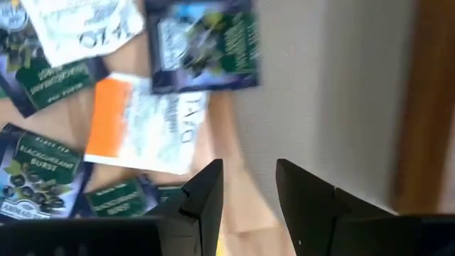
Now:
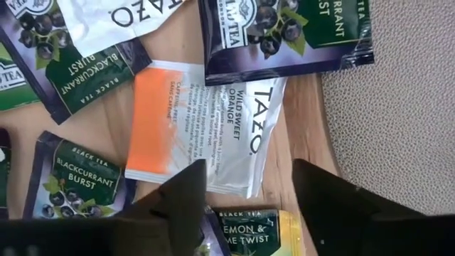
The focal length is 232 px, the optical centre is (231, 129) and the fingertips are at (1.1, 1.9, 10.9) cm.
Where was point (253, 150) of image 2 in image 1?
[184, 140]
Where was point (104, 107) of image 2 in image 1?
[68, 105]
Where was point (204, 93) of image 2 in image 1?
[149, 99]
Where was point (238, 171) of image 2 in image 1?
[174, 155]
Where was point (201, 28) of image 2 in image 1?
[149, 53]
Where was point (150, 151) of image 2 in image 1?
[106, 141]
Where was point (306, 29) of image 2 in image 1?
[220, 62]
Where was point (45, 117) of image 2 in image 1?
[12, 112]
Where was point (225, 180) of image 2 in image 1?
[164, 162]
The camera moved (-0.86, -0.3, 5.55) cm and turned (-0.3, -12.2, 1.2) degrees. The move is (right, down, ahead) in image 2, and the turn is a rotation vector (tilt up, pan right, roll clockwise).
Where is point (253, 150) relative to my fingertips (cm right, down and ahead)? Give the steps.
In image 1: (184, 140)
Lens distortion: small
Without the rotation = (184, 140) rotated by (0.3, 12.2, -1.2) degrees = (234, 139)
Parallax in x = 234 - 253 = -19 px
Pixels from centre = 234 - 231 = 3 px
Depth = (focal length * move right - pixels from centre * move ahead) / parallax = (232 * (-0.86) - 3 * 5.55) / (-19) = (-199.52 - 16.65) / (-19) = -216.17 / (-19) = 11.4 cm
Right of the camera = (x - centre x) * depth / focal length = (253 - 231) * 11.4 / 232 = 1.1 cm
Down from the camera = (y - centre y) * depth / focal length = (150 - 129) * 11.4 / 232 = 1.0 cm
Offset = (right, down, depth) - fingertips = (1.1, 1.0, 11.4) - (1.1, 1.9, 10.9) = (0.0, -0.9, 0.5) cm
Between the fingers? maybe
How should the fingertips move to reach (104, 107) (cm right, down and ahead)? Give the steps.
In image 1: (68, 105)
Lens distortion: small
Without the rotation = (68, 105) rotated by (0.3, 12.2, -1.2) degrees = (133, 109)
Parallax in x = 133 - 104 = 29 px
Pixels from centre = 133 - 231 = -98 px
Depth = (focal length * move right - pixels from centre * move ahead) / parallax = (232 * (-0.86) - (-98) * 5.55) / 29 = (-199.52 - (-543.9)) / 29 = 344.38 / 29 = 11.9 cm
Right of the camera = (x - centre x) * depth / focal length = (104 - 231) * 11.9 / 232 = -6.5 cm
Down from the camera = (y - centre y) * depth / focal length = (107 - 129) * 11.9 / 232 = -1.1 cm
Offset = (right, down, depth) - fingertips = (-6.5, -1.1, 11.9) - (1.1, 1.9, 10.9) = (-7.6, -3.0, 1.0) cm
Between the fingers? no
